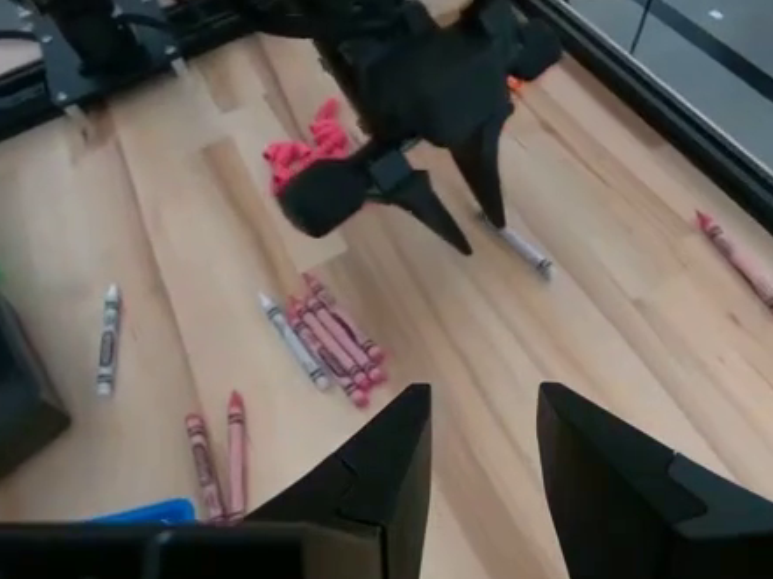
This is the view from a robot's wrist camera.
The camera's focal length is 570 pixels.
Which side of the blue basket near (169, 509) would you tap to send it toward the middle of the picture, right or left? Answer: left
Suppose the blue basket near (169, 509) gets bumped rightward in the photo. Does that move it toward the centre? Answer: yes
